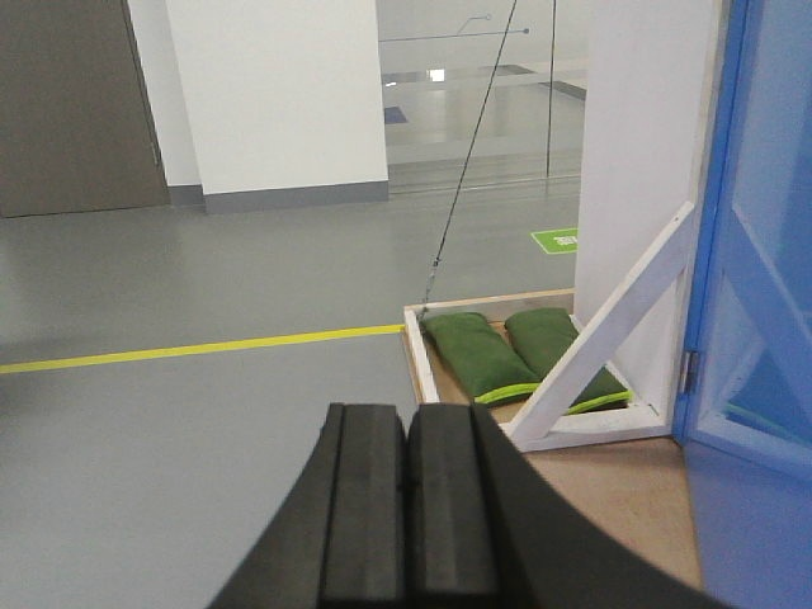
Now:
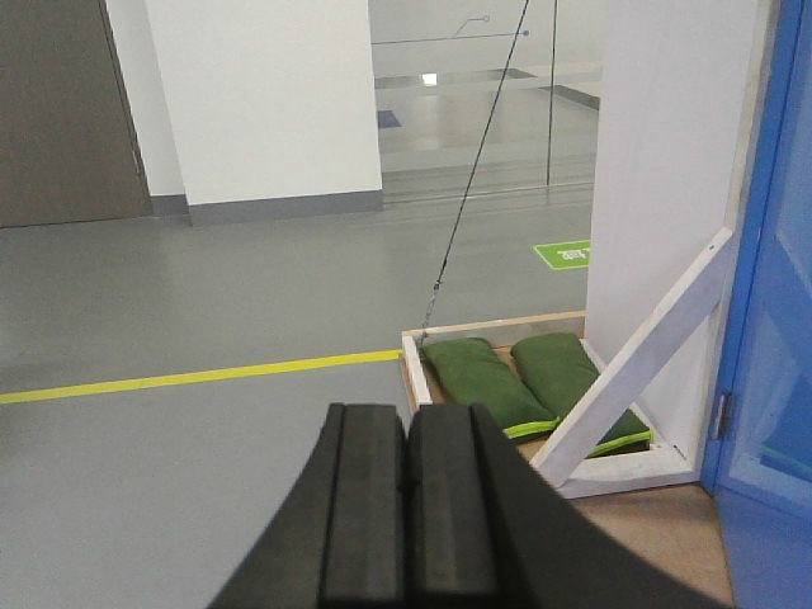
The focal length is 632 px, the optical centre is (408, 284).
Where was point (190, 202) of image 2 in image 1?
[206, 192]
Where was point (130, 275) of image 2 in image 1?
[149, 259]
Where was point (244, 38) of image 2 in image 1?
[257, 36]
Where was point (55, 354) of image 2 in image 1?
[83, 328]
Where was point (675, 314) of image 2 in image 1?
[645, 279]
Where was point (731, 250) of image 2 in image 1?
[693, 221]
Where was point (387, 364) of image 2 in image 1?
[390, 337]
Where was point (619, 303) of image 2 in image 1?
[603, 278]
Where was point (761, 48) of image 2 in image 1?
[716, 41]
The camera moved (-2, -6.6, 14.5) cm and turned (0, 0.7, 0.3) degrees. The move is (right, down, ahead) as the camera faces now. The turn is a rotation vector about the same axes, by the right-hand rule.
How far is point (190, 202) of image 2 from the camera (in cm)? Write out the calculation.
Same point in image 1: (206, 192)
Lens distortion: small
With the camera's turn undone = (206, 192) rotated by (0, -0.7, -0.3) degrees = (197, 193)
Shift in y = 193 - 202 = -9 px, too small to triangulate
Estimated depth ≈ 312.4 cm
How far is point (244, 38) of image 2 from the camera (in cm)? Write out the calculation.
Same point in image 1: (257, 36)
Lens distortion: small
With the camera's turn undone = (257, 36) rotated by (0, -0.7, -0.3) degrees = (248, 36)
Shift in x = 248 - 244 = 4 px, too small to triangulate
Estimated depth ≈ 286.0 cm
